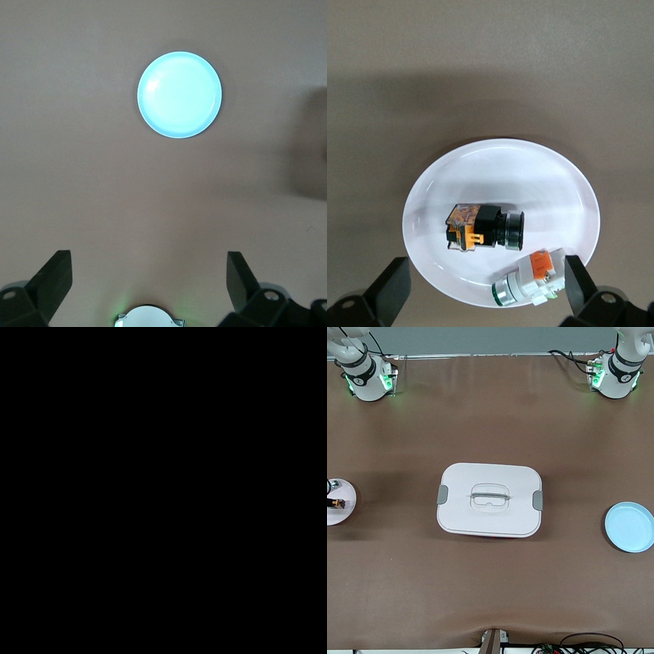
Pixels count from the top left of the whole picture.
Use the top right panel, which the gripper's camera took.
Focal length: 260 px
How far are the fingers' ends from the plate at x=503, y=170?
Around 3.7 inches.

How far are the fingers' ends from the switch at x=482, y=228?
Around 2.3 inches.

